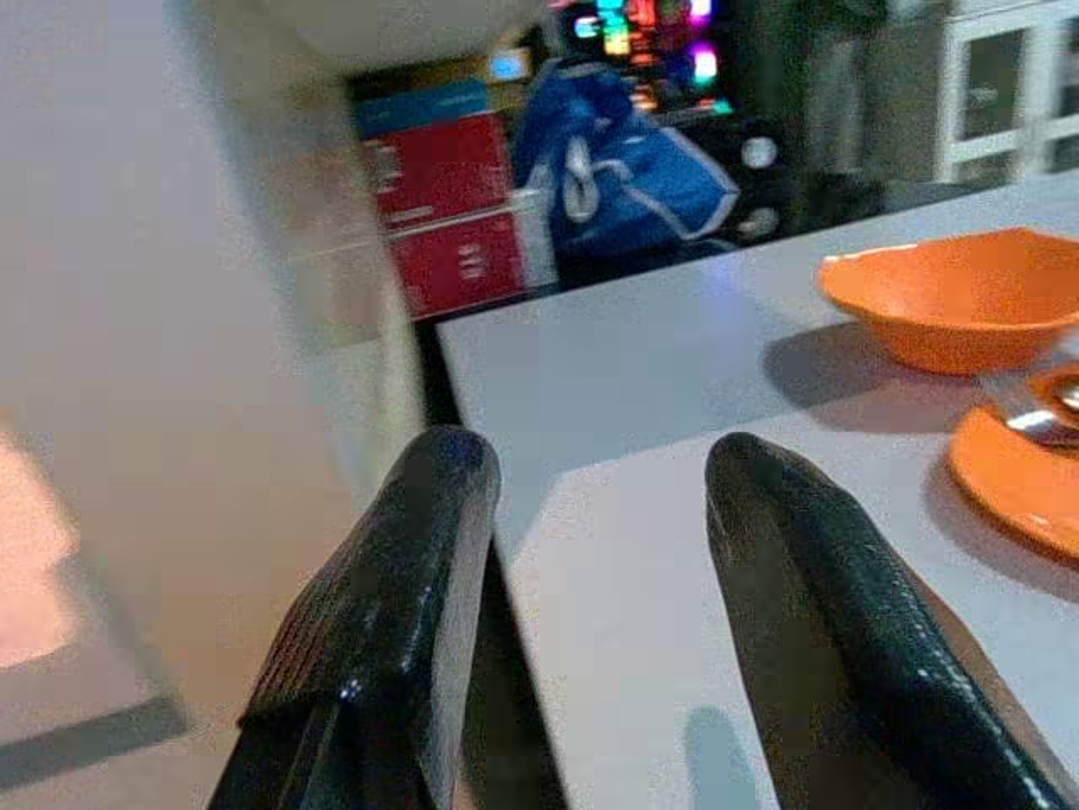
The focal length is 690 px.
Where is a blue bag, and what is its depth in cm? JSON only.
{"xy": [628, 186], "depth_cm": 87.2}
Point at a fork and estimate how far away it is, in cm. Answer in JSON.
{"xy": [1029, 414], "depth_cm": 37.5}
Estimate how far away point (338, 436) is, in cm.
23.9
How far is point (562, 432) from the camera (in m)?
0.486
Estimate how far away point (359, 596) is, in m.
0.065
